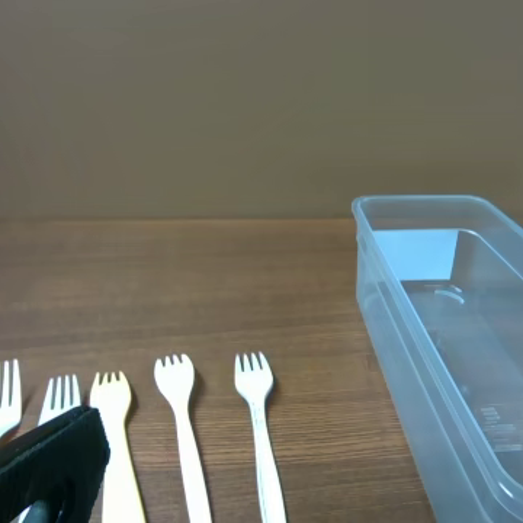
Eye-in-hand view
Say whether the arm needs to shift left or right to align with the white plastic fork at (0, 406).
=> Left.
How much more forward travel do the fingers need to be level with the white plastic fork at (0, 406) in mm?
=> ~178mm.
